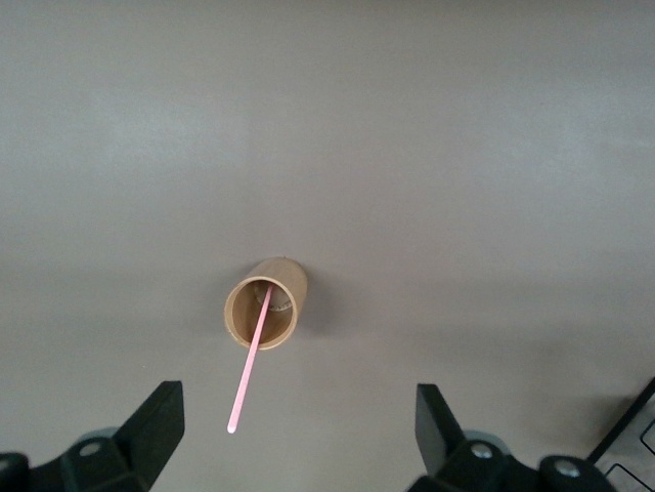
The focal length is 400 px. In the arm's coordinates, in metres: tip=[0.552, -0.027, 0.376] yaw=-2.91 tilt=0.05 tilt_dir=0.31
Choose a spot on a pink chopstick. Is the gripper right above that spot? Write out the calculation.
Pink chopstick: at (232, 424)
Spot straight below the gripper: (332, 258)
Offset right in the picture ≈ -0.082 m
Offset up in the picture ≈ -0.115 m
Picture right, in the arm's axes = (cos(yaw), sin(yaw)) = (cos(-2.91), sin(-2.91)) = (-0.973, -0.230)
Picture up, in the arm's axes = (-sin(yaw), cos(yaw)) = (0.230, -0.973)
Move = offset right × picture right + offset up × picture up = -0.082 × (-0.973, -0.230) + (-0.115) × (0.230, -0.973) = (0.053, 0.131) m
Target = tip + move = (0.552, -0.027) + (0.053, 0.131) = (0.605, 0.104) m
Distance to move = √(0.053² + 0.131²) = 0.141 m
Lined up (within 0.02 m)? 0.141 ≥ 0.02, so no
